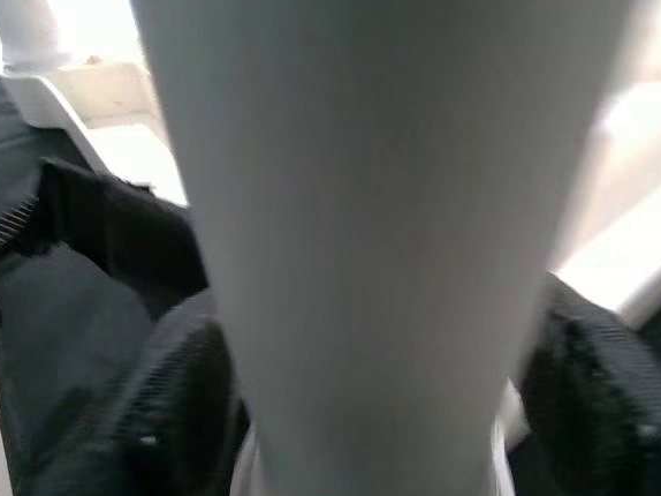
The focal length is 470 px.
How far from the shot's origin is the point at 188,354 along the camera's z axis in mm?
69

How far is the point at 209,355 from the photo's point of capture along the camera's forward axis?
0.234 feet

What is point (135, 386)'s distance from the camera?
64 millimetres

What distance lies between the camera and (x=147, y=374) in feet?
0.214

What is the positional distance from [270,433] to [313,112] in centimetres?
4.7

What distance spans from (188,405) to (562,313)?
2.22 inches

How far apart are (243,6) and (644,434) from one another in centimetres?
6.6

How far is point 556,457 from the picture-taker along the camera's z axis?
69 millimetres

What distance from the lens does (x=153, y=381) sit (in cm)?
6.5

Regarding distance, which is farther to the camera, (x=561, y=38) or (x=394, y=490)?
(x=394, y=490)

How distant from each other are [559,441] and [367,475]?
0.096 ft

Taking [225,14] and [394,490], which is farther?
[394,490]

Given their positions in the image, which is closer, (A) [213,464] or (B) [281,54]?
(B) [281,54]

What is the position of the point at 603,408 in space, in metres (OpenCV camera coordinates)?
(0.037, 0.022, 0.062)

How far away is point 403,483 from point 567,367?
0.095ft

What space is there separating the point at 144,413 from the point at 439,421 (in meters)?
0.039

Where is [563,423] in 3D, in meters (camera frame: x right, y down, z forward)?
(0.035, 0.026, 0.069)

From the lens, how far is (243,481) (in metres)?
0.081

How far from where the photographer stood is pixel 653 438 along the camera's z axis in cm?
5.7

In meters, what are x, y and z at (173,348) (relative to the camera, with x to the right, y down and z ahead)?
(-0.023, 0.015, 0.070)

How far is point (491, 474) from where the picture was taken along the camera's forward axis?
77 millimetres
